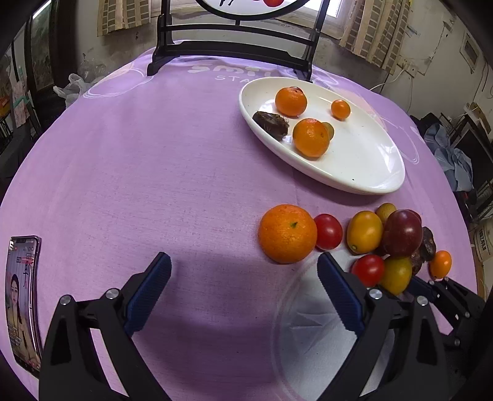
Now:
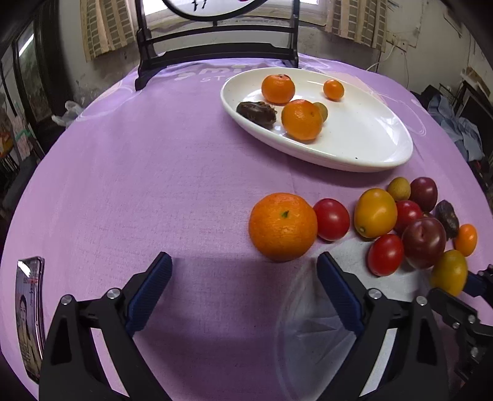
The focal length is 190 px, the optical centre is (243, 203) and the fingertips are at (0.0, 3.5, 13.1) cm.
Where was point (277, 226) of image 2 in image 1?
[287, 234]
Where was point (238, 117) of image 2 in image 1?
[254, 125]
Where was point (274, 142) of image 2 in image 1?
[284, 155]
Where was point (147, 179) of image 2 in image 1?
[159, 171]
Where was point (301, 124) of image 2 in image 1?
[310, 143]
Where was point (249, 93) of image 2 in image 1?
[264, 101]
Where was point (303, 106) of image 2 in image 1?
[314, 126]
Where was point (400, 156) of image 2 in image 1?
[392, 183]
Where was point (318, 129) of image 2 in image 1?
[325, 148]
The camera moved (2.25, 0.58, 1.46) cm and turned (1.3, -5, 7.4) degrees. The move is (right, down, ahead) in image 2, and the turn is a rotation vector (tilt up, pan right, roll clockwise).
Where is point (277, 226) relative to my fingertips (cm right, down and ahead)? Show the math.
Same point in image 1: (287, 234)
Lens distortion: small
With the camera's turn undone = (287, 234) rotated by (-1.3, 5, -7.4) degrees = (309, 232)
Disparity in x = 309 - 277 = 32 px
Pixels from centre = 309 - 243 = 66 px
Depth = (focal length * move right - pixels from centre * move ahead) / disparity = (190 * 2.25 - 66 * 1.46) / 32 = (427.5 - 96.36) / 32 = 331.14 / 32 = 10.3 cm
Right of the camera = (x - centre x) * depth / focal length = (277 - 243) * 10.3 / 190 = 1.8 cm
Down from the camera = (y - centre y) * depth / focal length = (226 - 203) * 10.3 / 190 = 1.2 cm
From the fingertips = (right, down, depth) - fingertips = (1.8, 1.2, 10.3) - (0.0, 3.5, 13.1) = (1.8, -2.3, -2.8) cm
Between the fingers? no
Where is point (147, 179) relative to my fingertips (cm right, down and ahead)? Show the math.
Same point in image 1: (159, 171)
Lens distortion: too large to triangulate
Depth by eye ≈ 16.3 cm
Right of the camera ≈ -9.1 cm
Down from the camera ≈ -2.3 cm
From the fingertips = (right, down, depth) - fingertips = (-9.1, -2.3, 16.3) - (0.0, 3.5, 13.1) = (-9.1, -5.8, 3.2) cm
Between the fingers? no
